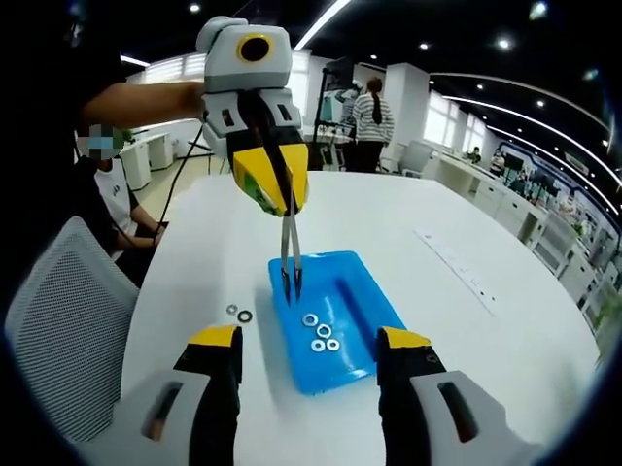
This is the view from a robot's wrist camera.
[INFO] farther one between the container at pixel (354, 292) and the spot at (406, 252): the spot at (406, 252)
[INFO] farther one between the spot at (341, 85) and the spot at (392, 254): the spot at (341, 85)
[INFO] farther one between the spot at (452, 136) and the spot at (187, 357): the spot at (452, 136)
